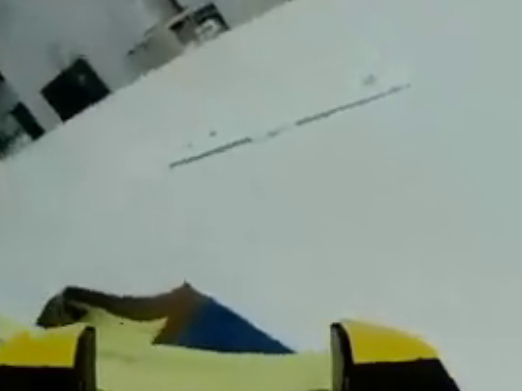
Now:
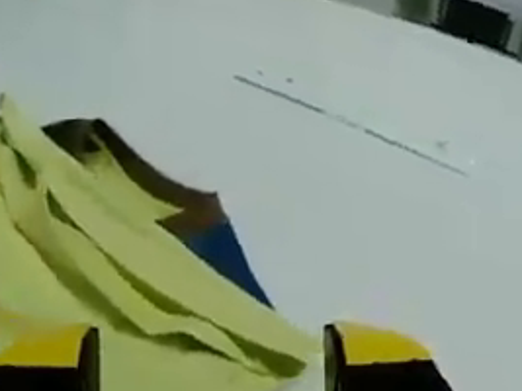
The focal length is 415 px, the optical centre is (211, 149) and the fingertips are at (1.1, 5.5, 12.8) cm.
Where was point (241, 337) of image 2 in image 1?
out of view
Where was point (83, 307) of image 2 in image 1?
out of view
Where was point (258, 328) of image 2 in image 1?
[278, 382]
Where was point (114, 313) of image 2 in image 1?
out of view
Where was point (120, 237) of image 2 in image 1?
[127, 375]
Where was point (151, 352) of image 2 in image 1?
out of view
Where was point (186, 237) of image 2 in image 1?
[182, 339]
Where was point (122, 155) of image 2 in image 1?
[105, 303]
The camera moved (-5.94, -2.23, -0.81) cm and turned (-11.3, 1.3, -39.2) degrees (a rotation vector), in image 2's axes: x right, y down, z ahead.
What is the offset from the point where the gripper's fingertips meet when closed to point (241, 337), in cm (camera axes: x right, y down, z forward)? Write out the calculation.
In image 1: out of view, so can't triangulate
Estimated depth ≈ 18.0 cm
Right of the camera ≈ 1.4 cm
Down from the camera ≈ 8.8 cm
From the fingertips = (right, down, depth) - fingertips = (1.4, 8.8, 18.0) - (1.1, 5.5, 12.8) = (0.3, 3.3, 5.2) cm
Between the fingers? no
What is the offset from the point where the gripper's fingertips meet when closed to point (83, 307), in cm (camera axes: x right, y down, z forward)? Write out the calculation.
In image 1: out of view, so can't triangulate
Estimated depth ≈ 19.8 cm
Right of the camera ≈ -6.7 cm
Down from the camera ≈ 8.3 cm
From the fingertips = (right, down, depth) - fingertips = (-6.7, 8.3, 19.8) - (1.1, 5.5, 12.8) = (-7.8, 2.8, 7.0) cm
Between the fingers? no
